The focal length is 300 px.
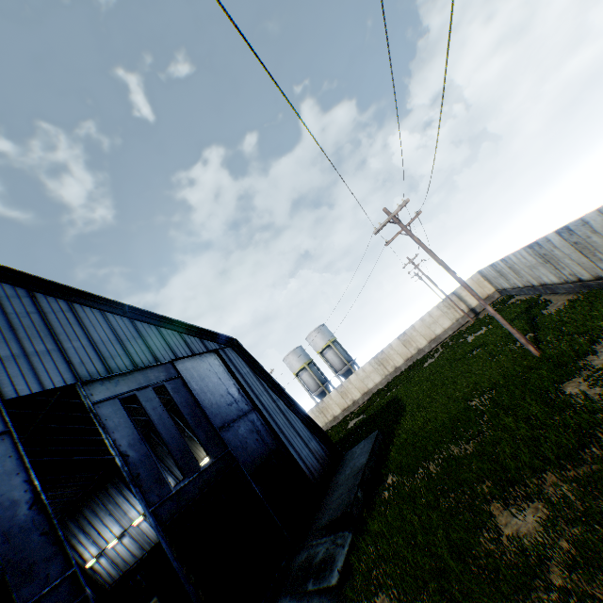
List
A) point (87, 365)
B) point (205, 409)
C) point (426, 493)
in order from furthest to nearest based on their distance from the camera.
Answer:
1. point (205, 409)
2. point (87, 365)
3. point (426, 493)

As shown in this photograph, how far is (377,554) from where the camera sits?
9445 mm

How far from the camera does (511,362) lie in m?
14.6

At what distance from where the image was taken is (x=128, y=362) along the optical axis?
14.2 metres

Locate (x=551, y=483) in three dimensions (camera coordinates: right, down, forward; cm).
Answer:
(602, 439, 725)

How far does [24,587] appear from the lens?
7.37 m

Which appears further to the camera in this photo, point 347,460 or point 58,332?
point 347,460

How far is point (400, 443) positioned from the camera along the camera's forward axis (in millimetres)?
15977

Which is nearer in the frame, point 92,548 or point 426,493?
point 426,493

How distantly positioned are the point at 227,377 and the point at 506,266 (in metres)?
22.3

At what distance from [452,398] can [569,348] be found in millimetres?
6237

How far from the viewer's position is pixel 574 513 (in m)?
5.96

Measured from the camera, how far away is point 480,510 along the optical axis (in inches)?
315

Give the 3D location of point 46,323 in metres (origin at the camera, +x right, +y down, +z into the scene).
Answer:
(-10.72, 0.93, 12.69)

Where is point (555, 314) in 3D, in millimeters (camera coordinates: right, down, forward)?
(12732, 638, 15117)

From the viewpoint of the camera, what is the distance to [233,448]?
15008mm

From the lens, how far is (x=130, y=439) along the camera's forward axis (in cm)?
1162

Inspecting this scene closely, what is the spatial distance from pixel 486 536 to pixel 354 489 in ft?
26.4

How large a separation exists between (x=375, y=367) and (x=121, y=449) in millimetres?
32727

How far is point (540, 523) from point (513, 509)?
0.88 m

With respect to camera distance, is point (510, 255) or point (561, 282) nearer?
point (561, 282)

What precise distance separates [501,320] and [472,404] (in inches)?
163

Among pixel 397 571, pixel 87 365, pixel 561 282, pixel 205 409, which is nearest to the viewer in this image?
pixel 397 571
